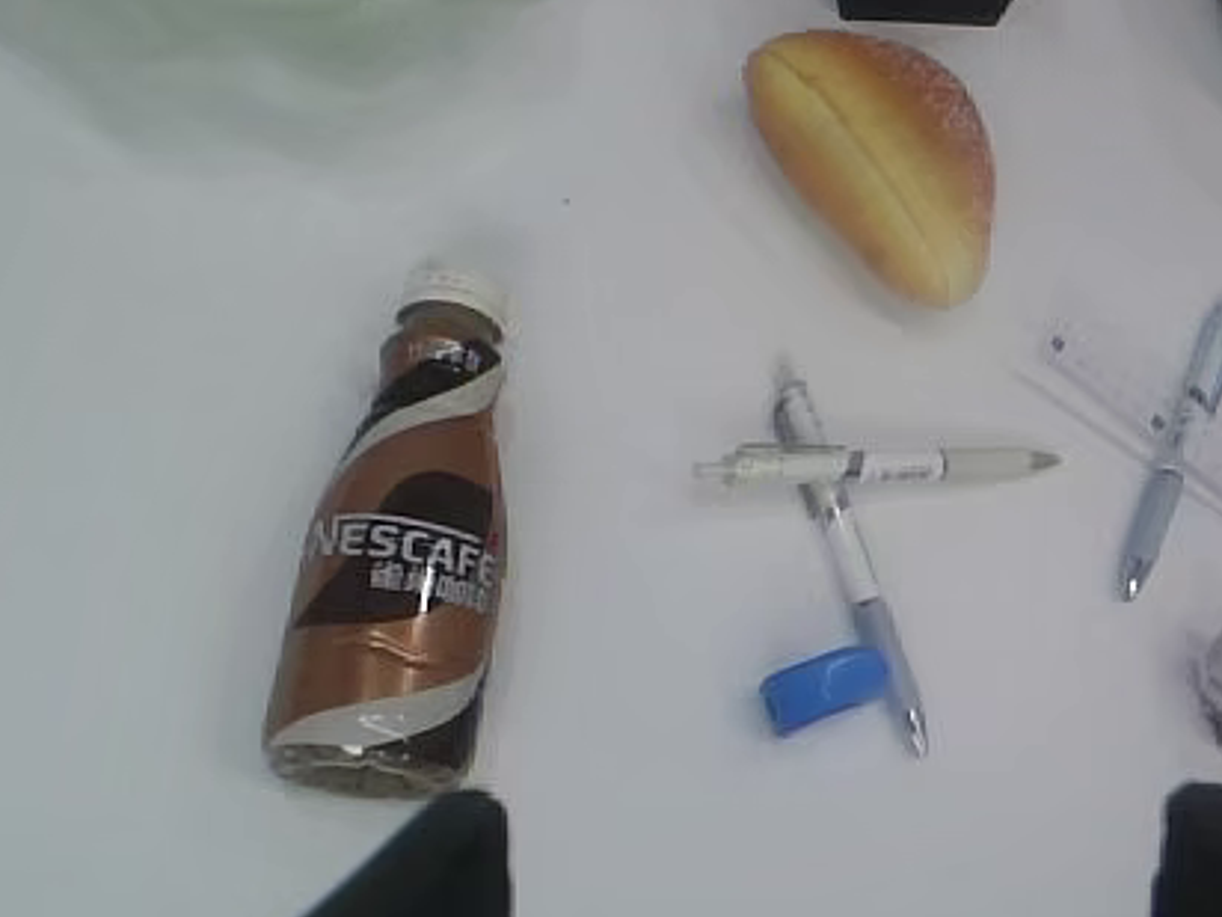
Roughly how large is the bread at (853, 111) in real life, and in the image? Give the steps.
Actual span ≈ 10.6 cm
Edge pixels: (780, 38), (990, 248)
Span in pixels = √((990 − 780)² + (248 − 38)²) = 297 px
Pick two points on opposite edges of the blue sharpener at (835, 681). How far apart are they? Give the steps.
Actual span ≈ 4.1 cm
Edge pixels: (765, 710), (884, 662)
Span in pixels = √((884 − 765)² + (710 − 662)²) = 128 px
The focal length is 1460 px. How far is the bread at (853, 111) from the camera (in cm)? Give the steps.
Distance = focal length × actual span ÷ span in pixels = 1460 × 10.6 ÷ 297 = 52.1 cm
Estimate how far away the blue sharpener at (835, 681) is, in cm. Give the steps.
Distance = focal length × actual span ÷ span in pixels = 1460 × 4.1 ÷ 128 = 46.8 cm
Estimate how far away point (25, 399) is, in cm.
44.7
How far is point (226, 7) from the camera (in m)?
0.509
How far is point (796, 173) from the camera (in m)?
0.536
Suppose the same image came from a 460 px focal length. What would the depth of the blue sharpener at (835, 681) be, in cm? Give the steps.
Distance = focal length × actual span ÷ span in pixels = 460 × 4.1 ÷ 128 = 14.7 cm
